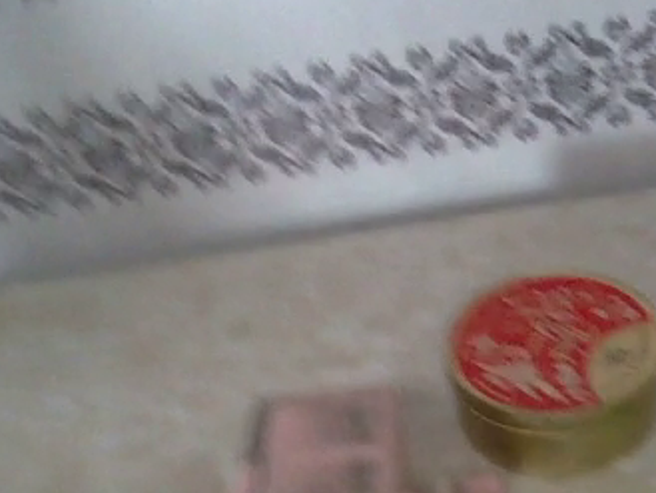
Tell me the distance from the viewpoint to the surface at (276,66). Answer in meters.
Roughly 0.49 meters.

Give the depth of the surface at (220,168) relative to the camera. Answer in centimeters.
Approximately 53 centimeters.

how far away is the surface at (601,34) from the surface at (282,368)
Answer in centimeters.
27 centimeters or so.

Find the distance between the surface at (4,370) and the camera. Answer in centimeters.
48 centimeters from the camera.

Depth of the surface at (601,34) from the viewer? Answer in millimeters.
It's about 462 millimeters away.

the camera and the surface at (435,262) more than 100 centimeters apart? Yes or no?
no

